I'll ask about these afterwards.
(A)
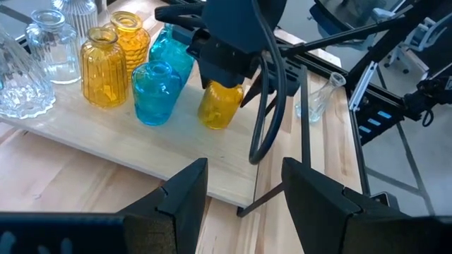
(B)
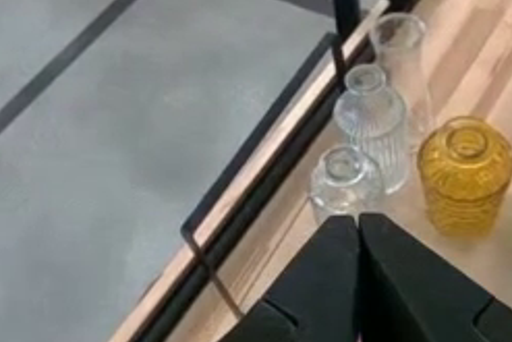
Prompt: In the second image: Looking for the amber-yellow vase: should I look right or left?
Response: right

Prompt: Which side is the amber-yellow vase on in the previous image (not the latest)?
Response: left

